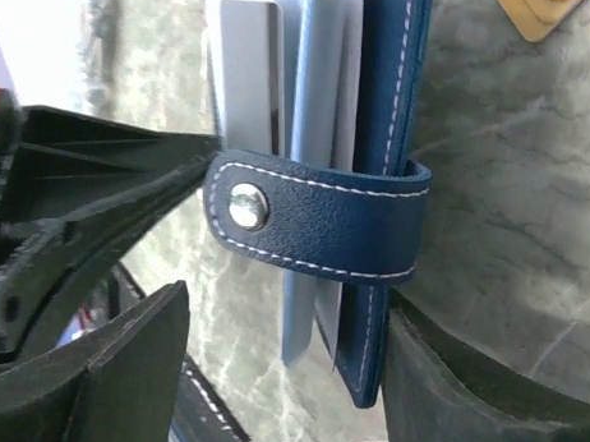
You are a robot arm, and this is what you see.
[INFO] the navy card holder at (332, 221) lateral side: right
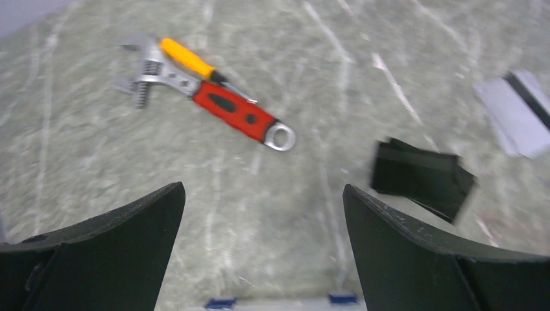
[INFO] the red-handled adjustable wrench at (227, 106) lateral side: left
